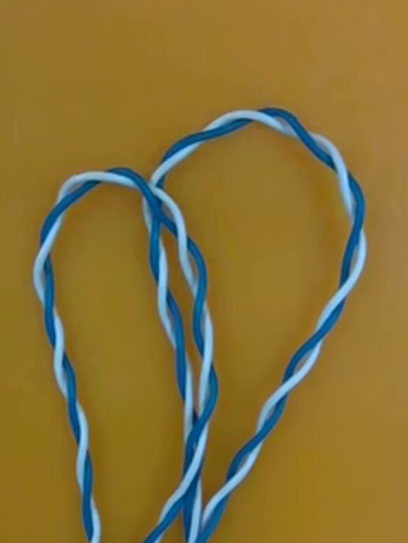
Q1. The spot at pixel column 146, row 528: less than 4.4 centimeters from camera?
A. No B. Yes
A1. A.

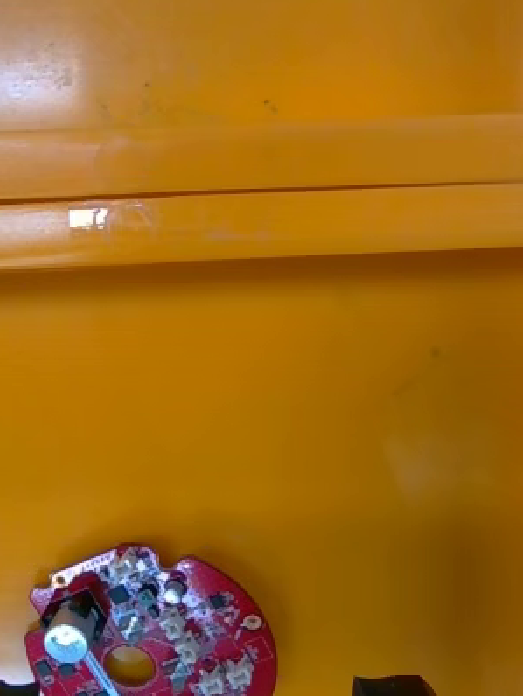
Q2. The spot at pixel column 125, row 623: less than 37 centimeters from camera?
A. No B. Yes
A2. B.

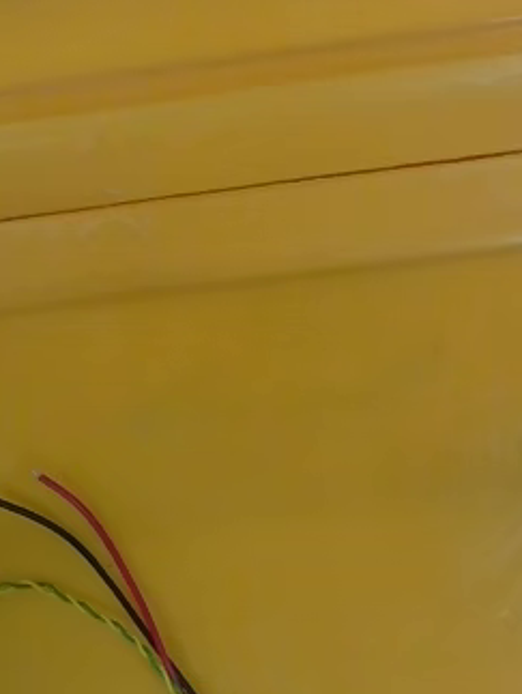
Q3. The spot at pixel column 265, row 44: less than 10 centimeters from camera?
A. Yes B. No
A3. B.

